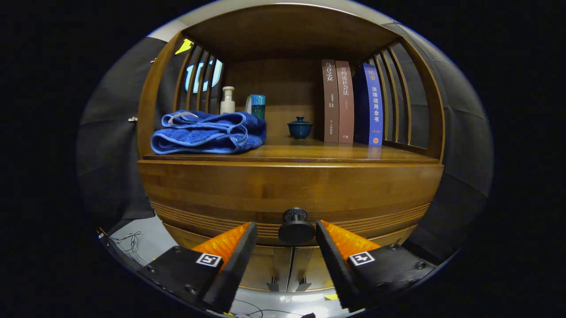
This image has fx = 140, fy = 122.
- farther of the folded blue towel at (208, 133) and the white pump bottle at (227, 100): the white pump bottle
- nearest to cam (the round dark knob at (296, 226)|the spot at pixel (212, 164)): the round dark knob at (296, 226)
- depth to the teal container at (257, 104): 34.1 cm
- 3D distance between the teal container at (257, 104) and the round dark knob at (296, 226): 33.6 cm
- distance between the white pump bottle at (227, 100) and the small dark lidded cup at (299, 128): 22.1 cm
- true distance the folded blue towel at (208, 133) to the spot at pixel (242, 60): 47.2 cm
